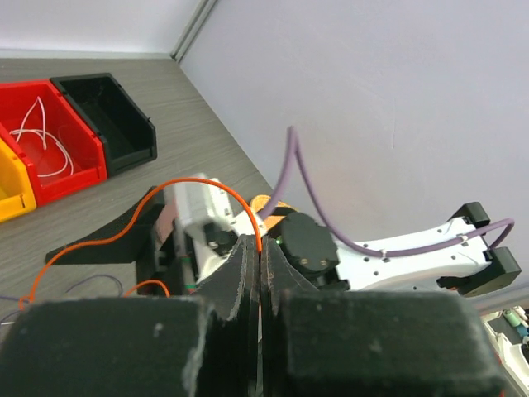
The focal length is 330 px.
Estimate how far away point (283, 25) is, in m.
0.78
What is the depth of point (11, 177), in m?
0.44
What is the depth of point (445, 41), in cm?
63.5
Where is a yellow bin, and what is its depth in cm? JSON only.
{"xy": [17, 198], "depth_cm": 43.9}
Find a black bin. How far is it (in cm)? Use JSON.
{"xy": [97, 98], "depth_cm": 64.8}
